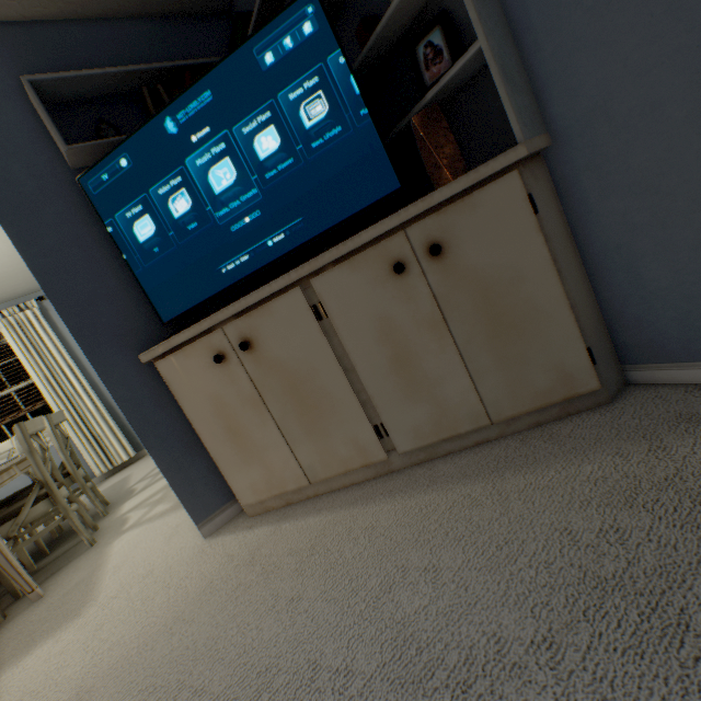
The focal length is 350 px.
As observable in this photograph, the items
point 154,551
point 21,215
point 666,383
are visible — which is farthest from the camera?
point 154,551

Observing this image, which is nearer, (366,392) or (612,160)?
(612,160)

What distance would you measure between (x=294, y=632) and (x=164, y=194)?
1.66 m

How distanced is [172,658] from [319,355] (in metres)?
1.10

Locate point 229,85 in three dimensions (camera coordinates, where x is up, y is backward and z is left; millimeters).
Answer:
(997, -1321, 456)

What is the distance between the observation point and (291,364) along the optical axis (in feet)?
4.74

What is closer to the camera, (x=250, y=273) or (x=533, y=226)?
(x=533, y=226)

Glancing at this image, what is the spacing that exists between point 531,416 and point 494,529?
0.51 metres

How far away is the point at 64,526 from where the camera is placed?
334 cm

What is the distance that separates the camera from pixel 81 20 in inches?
66.7

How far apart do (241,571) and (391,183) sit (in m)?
1.60

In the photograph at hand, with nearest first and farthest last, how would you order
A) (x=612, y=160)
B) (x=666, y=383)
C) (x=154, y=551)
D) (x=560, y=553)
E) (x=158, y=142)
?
(x=560, y=553)
(x=612, y=160)
(x=666, y=383)
(x=158, y=142)
(x=154, y=551)

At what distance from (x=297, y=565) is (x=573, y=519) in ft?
2.95

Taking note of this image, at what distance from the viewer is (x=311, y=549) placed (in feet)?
4.25

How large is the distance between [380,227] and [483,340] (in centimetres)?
54

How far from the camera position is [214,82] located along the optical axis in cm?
133

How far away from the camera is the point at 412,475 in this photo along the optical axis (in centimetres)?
142

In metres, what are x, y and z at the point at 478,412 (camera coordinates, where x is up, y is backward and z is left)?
(-0.24, -1.35, -0.49)

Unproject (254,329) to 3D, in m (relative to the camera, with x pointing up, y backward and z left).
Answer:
(0.09, -1.44, 0.39)

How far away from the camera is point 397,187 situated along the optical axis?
131 centimetres

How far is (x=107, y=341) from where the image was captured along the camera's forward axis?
1.64 meters

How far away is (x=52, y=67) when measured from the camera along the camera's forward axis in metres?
1.62

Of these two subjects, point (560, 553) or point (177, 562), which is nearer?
point (560, 553)
